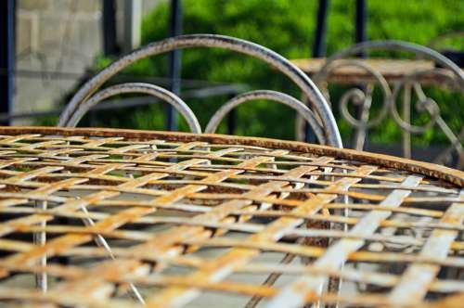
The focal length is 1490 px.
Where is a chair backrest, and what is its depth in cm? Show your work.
Position in the image: (208, 40)
Endpoints: (91, 79), (322, 96)
Size in pixels = √((322 − 91)² + (96 − 79)²) = 232 px
Actual size ≈ 34.3 cm
Distance from the camera = focal length × actual size / size in pixels = 1490 × 34.3 / 232 = 220.3 cm
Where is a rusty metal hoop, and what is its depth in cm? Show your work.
Position in the image: (216, 43)
Endpoints: (94, 76), (316, 87)
Size in pixels = √((316 − 94)² + (87 − 76)²) = 222 px
Actual size ≈ 32.7 cm
Distance from the camera = focal length × actual size / size in pixels = 1490 × 32.7 / 222 = 219.5 cm
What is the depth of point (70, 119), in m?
2.260
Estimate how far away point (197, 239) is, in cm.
150.9
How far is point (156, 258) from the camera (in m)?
1.441
